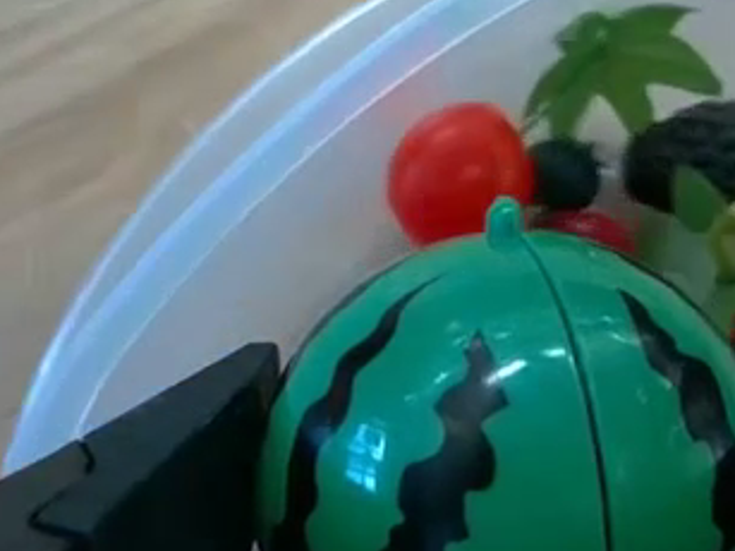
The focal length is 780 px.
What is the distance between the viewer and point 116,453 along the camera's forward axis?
2.94 inches

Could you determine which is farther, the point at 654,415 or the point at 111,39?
the point at 111,39

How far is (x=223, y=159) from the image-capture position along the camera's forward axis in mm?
145

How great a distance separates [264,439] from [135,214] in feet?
0.21

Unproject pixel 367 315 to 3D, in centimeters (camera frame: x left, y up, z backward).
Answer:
(0.0, -0.4, -8.5)

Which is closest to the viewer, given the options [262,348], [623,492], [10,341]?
[623,492]

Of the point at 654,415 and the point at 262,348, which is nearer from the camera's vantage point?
the point at 654,415

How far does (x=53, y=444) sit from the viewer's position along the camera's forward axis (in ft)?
0.45

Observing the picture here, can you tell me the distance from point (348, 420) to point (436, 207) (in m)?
0.05

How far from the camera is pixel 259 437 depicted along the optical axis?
9.6cm

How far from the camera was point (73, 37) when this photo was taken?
14.3 cm

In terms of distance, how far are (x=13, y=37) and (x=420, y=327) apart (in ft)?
0.34

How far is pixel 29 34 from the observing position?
0.467 ft

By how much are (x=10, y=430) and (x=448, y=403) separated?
93mm

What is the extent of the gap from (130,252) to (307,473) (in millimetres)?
75

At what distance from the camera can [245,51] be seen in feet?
0.48

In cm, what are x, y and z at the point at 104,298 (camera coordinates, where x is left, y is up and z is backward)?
(4.5, -0.4, -14.1)

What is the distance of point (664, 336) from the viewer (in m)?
0.08

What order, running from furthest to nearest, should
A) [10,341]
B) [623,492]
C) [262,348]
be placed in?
[10,341] → [262,348] → [623,492]

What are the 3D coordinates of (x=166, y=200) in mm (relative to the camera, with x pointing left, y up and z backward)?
(36, 14, -143)

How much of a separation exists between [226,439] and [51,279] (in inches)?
2.67

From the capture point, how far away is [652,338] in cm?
7.7

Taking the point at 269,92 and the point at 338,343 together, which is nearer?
the point at 338,343
